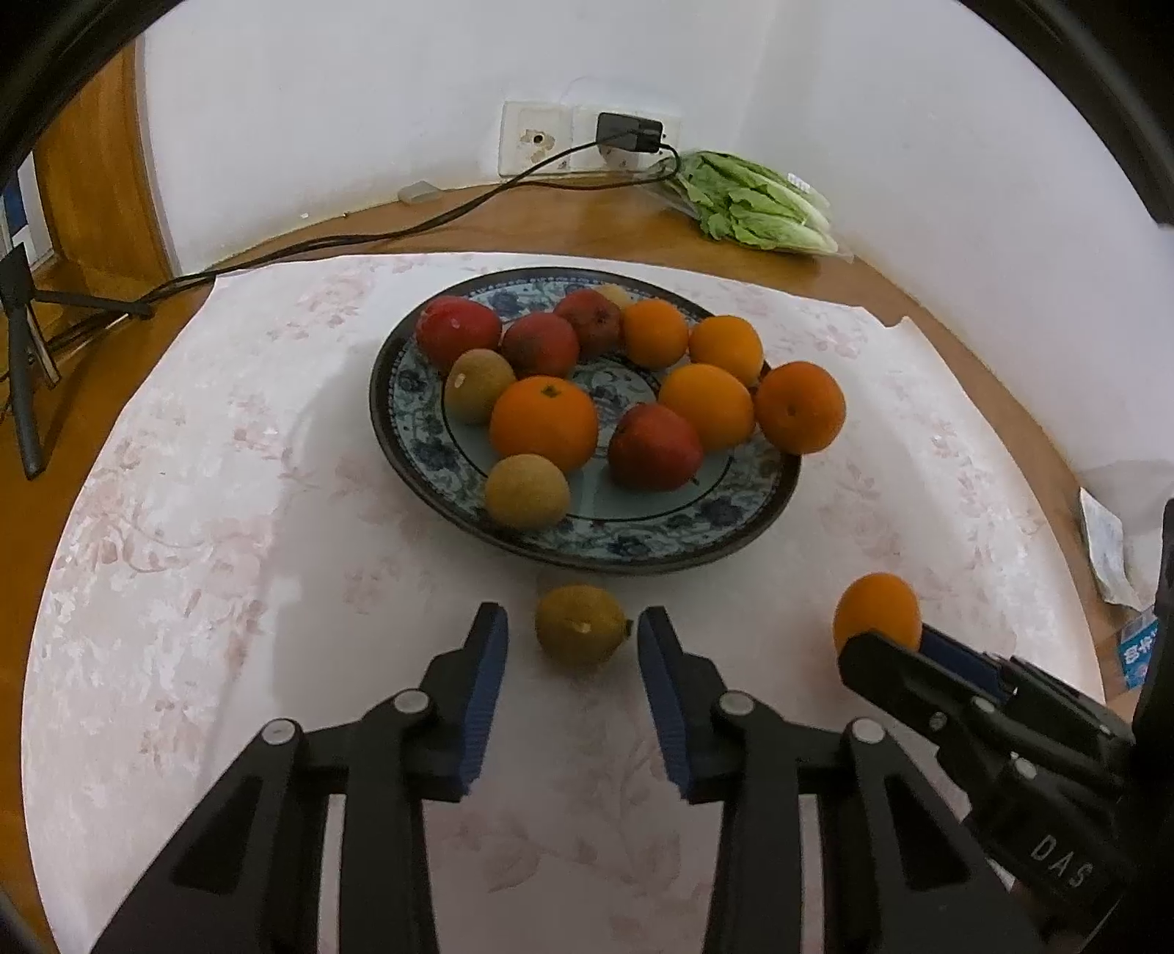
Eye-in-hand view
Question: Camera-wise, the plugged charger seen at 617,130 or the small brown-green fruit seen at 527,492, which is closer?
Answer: small brown-green fruit

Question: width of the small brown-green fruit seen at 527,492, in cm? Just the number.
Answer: 2.3

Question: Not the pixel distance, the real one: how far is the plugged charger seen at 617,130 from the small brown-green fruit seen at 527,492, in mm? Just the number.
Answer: 465

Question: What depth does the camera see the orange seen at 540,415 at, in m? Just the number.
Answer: 0.134

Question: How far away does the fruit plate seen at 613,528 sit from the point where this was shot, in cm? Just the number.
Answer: 14.5

